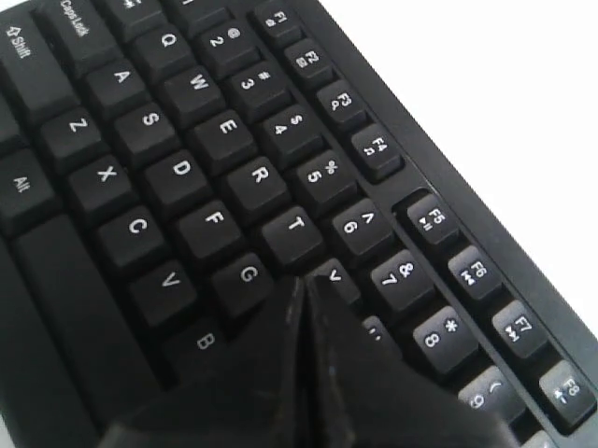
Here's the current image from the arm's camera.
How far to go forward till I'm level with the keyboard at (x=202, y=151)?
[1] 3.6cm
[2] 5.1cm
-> [1] 3.6cm
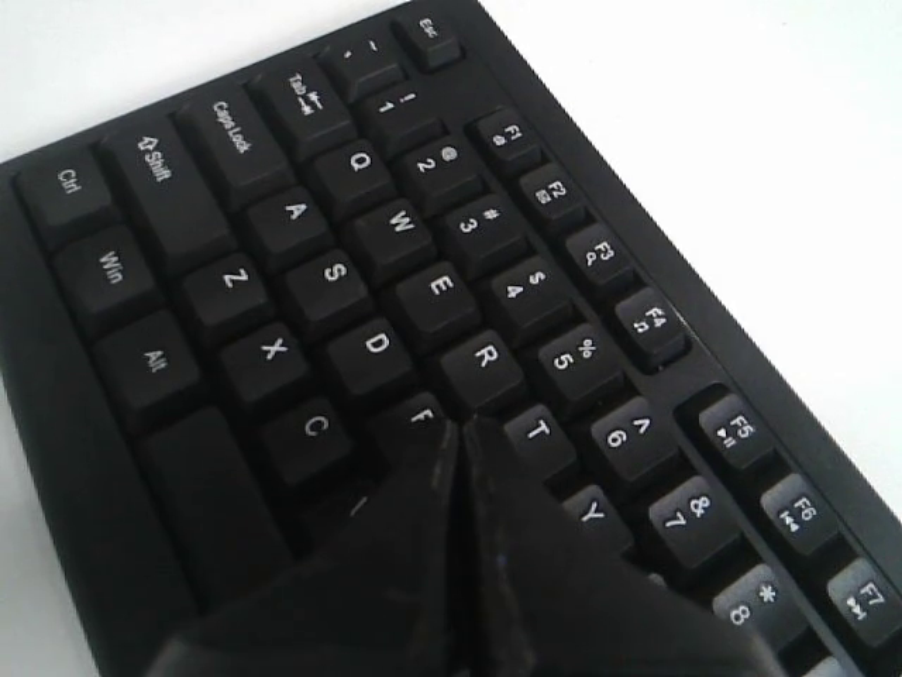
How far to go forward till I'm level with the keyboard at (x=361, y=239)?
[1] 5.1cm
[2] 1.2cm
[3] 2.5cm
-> [1] 5.1cm
